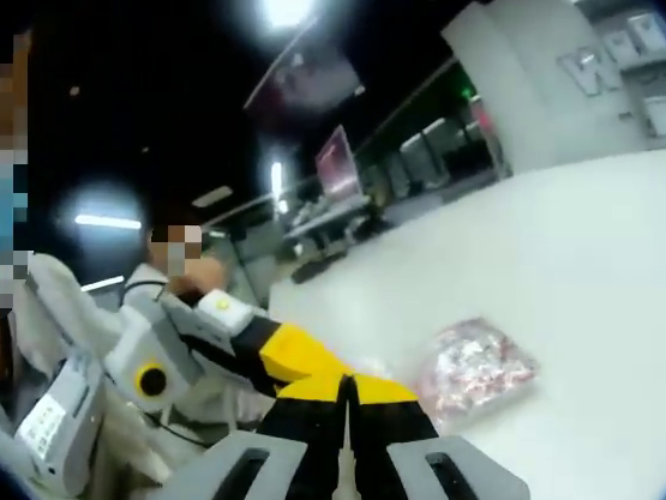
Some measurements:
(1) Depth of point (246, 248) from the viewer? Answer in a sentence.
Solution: Point (246, 248) sits 3.94 meters from the camera.
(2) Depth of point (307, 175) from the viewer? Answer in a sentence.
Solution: Point (307, 175) sits 4.25 meters from the camera.
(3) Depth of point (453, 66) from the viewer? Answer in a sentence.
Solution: Point (453, 66) sits 2.38 meters from the camera.
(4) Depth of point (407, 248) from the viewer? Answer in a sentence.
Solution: Point (407, 248) sits 0.50 meters from the camera.
